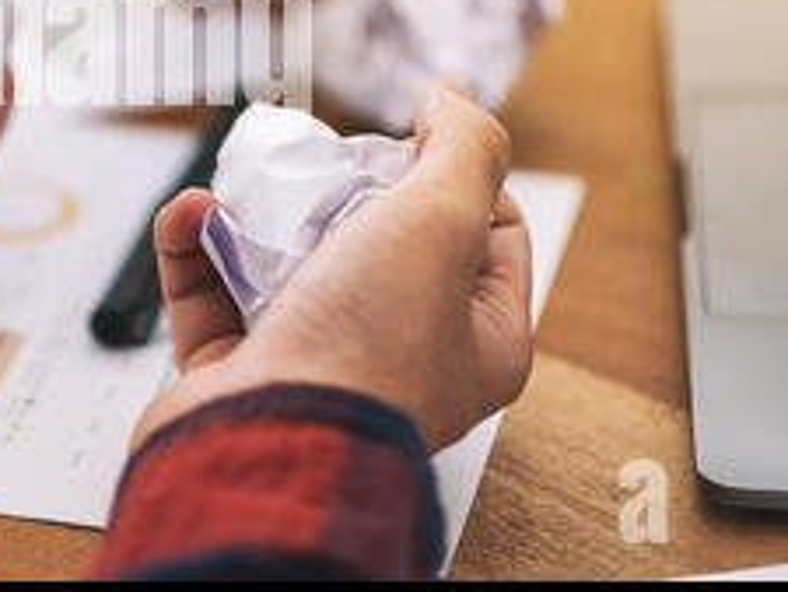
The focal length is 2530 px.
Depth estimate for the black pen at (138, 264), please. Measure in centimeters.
81.3cm.

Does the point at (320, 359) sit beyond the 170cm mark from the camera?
No.

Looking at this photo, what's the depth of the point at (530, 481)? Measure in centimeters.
74.5cm.

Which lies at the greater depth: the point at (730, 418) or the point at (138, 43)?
The point at (138, 43).

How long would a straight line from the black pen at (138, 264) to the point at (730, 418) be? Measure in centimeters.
19.1cm.

